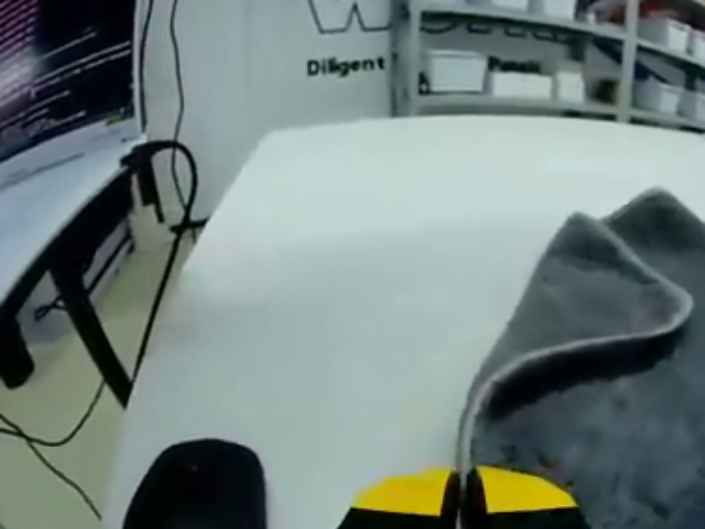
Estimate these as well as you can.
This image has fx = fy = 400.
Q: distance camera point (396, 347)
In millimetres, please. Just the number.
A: 233
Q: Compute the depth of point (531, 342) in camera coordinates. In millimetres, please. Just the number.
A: 190
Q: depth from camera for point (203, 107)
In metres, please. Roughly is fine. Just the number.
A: 2.36
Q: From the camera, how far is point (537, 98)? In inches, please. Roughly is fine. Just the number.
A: 91
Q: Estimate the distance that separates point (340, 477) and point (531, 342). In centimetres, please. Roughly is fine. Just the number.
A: 12
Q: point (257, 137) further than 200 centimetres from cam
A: Yes.
